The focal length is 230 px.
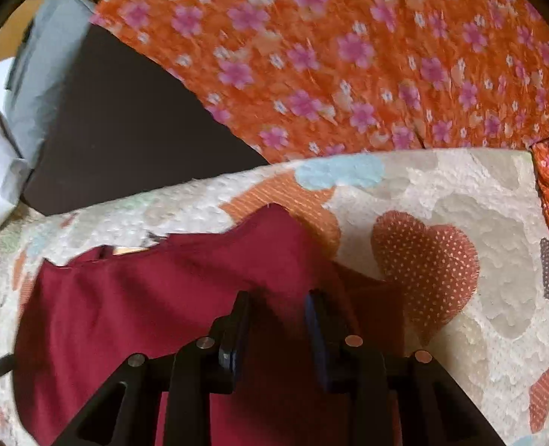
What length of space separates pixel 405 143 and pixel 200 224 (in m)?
0.232

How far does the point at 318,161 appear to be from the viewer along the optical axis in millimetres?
231

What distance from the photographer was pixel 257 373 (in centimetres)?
9.4

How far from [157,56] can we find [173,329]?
238mm

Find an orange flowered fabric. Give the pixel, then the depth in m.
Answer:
[347,56], 0.159 m

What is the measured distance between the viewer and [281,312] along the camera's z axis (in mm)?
115

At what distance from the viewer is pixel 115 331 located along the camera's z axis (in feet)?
0.391

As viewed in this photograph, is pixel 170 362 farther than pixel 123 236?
No

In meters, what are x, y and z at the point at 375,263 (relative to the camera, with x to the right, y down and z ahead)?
(0.067, 0.026, 0.143)

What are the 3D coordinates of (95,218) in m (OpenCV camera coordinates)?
(-0.261, -0.012, 0.264)

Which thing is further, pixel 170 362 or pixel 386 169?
pixel 386 169

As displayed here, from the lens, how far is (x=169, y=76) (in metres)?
0.181

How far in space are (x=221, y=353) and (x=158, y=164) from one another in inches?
10.15

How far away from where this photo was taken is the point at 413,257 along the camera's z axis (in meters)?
0.138

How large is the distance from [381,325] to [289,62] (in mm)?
214

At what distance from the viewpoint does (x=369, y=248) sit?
150 mm

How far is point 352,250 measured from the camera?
15.3 centimetres
